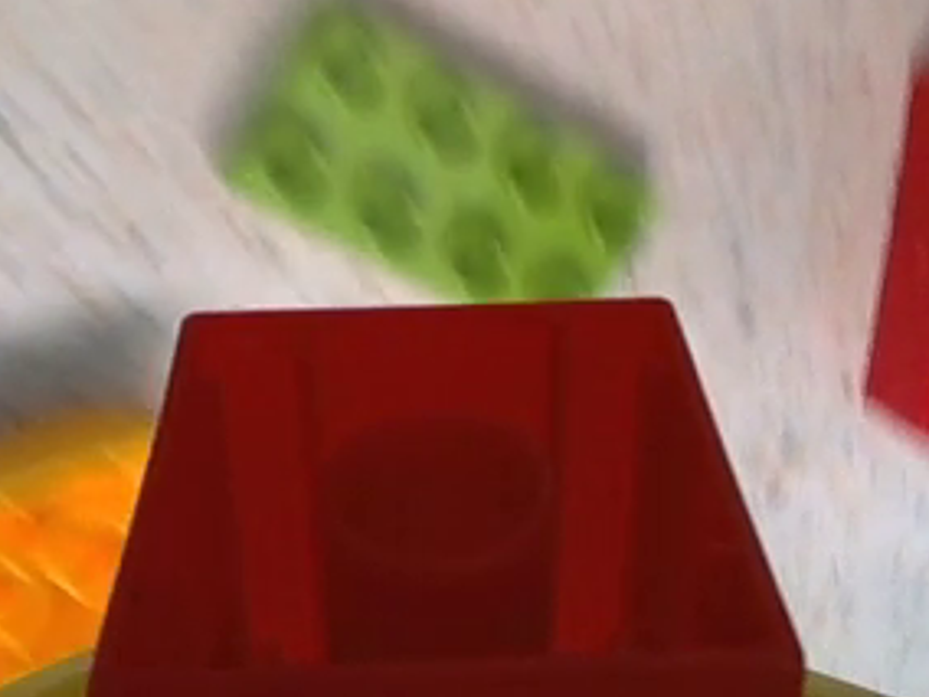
Prompt: Longest visible extent of the green brick located at (394, 152)? Tell me briefly.
Response: Approximately 61 mm.

Prompt: Let me know the depth of the green brick located at (394, 152). Tell me briefly.
Response: About 187 mm.

Prompt: Estimate the green brick located at (394, 152)'s real width, not how big it looks in the image. Tell me briefly.
Response: 32 mm or so.

Prompt: How far is the red plastic brick located at (446, 685) from where the picture was taken? Tell me briefly.
Response: Depth: 52 mm.

Prompt: Using depth, how far is the green brick located at (394, 152) from the red plastic brick located at (446, 685)? Tell me briefly.
Response: It comes to 139 mm.

